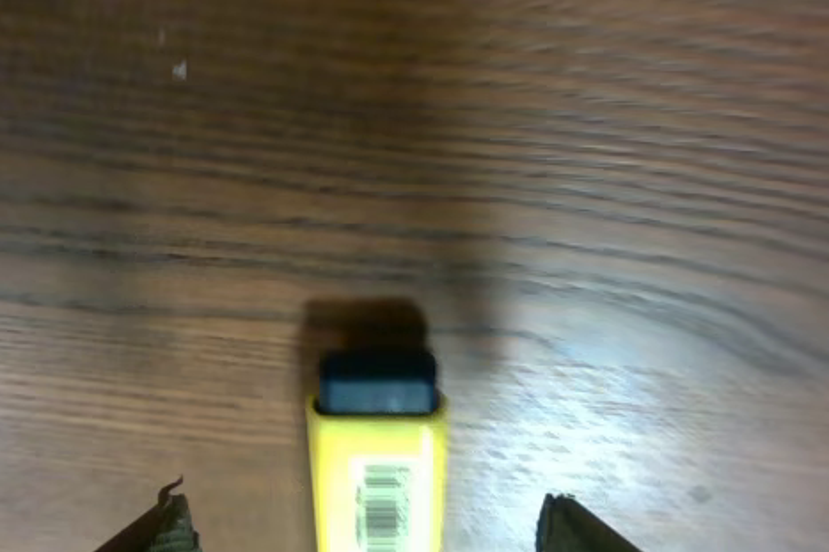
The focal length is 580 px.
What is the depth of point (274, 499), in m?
0.129
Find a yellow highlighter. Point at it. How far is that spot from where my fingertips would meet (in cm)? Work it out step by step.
Where the fingertips would meet: at (370, 525), depth ≈ 9.5 cm
Yellow highlighter: at (373, 410), depth ≈ 10.1 cm
Ahead = object depth - fingertip depth = 10.1 - 9.5 = 0.6 cm
Right of the fingertips ≈ 0.1 cm
Down from the fingertips ≈ -1.8 cm
Total distance = sqrt(ahead^2 + right^2 + down^2) = sqrt(0.6^2 + 0.1^2 + (-1.8)^2) = 1.9 cm
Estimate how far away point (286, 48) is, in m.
0.089
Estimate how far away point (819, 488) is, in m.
0.124
